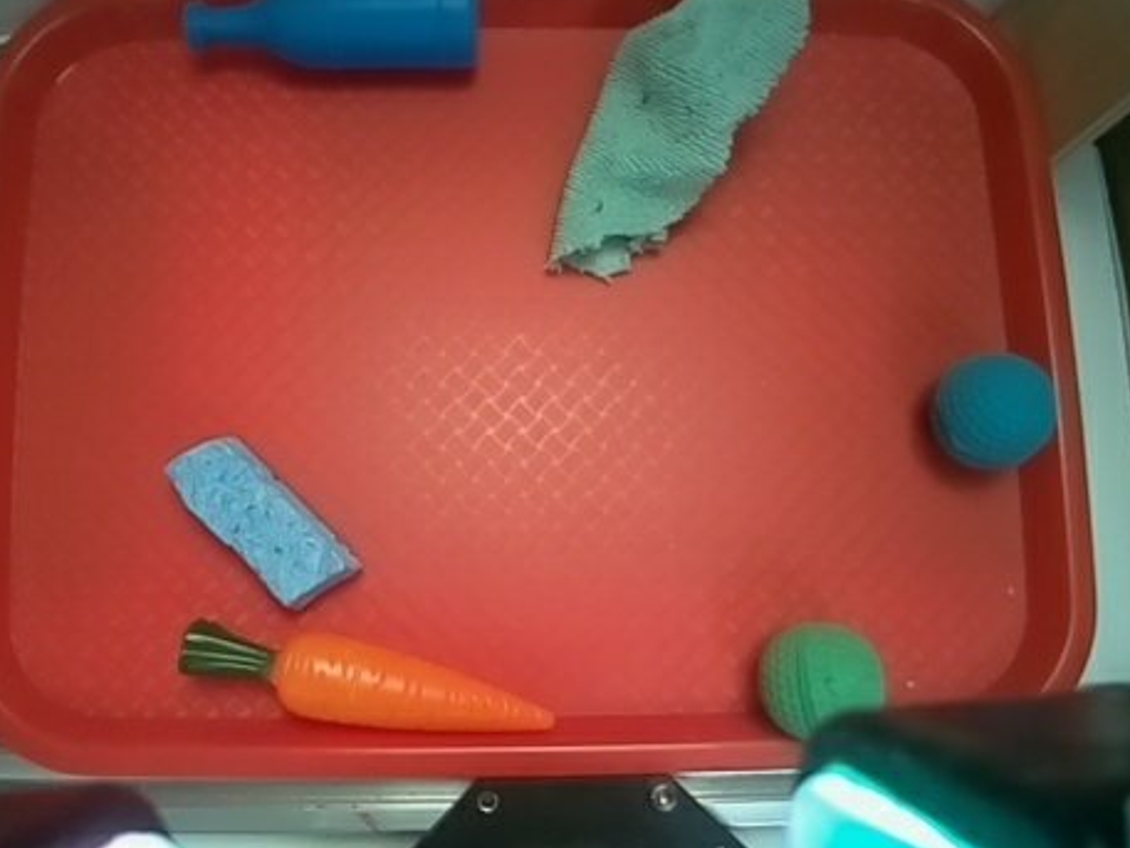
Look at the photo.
Would the green knitted ball near [822, 678] have to shift right in the image to move horizontally toward the blue sponge near [260, 522]?
No
Which of the blue sponge near [260, 522] or the blue plastic bottle near [339, 23] sits with a smaller gap to the image's upper border?
The blue plastic bottle
Suppose the image is mirrored top-to-bottom; is the blue ball near [990, 409] then positioned lower in it than the green knitted ball near [822, 678]?
Yes
